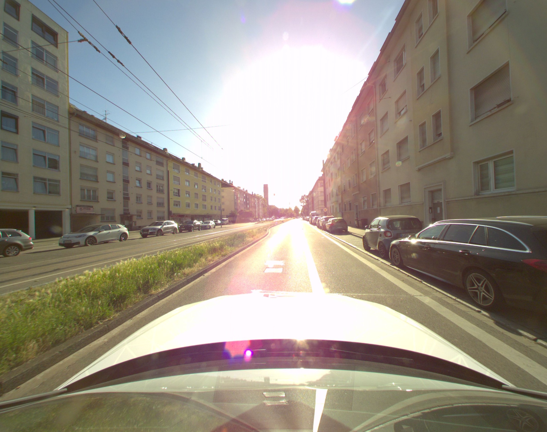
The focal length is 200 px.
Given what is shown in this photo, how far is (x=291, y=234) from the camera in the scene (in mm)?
18092

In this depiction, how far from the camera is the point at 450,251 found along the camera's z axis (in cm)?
402

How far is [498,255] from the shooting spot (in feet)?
10.3

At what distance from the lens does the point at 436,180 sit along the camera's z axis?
36.3ft

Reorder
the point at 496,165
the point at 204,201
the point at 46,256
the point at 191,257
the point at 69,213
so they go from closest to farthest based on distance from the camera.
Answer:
the point at 191,257
the point at 496,165
the point at 46,256
the point at 69,213
the point at 204,201

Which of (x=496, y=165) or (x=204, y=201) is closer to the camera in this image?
(x=496, y=165)

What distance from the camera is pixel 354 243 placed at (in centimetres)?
1149

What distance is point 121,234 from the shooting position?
1687cm

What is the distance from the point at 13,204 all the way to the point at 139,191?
16442mm

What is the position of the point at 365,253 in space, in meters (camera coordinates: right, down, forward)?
(3.82, 1.65, 8.90)

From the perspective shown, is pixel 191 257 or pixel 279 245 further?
pixel 279 245

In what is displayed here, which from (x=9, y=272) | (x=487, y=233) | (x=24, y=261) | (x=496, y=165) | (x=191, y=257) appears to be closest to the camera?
(x=487, y=233)

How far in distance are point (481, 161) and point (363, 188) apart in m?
14.9

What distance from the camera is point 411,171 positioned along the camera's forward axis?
13458 mm

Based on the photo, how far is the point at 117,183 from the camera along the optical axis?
3150 cm

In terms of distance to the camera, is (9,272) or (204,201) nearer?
(9,272)

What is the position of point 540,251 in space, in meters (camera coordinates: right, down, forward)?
(3.54, 0.48, 2.75)

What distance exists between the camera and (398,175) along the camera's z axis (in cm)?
1511

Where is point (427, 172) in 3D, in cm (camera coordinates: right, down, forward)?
(866, -239, 1182)

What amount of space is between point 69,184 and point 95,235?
16550 mm

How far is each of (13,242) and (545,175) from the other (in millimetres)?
22368

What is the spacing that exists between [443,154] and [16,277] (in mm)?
17518

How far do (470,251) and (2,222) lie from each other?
37.4 meters
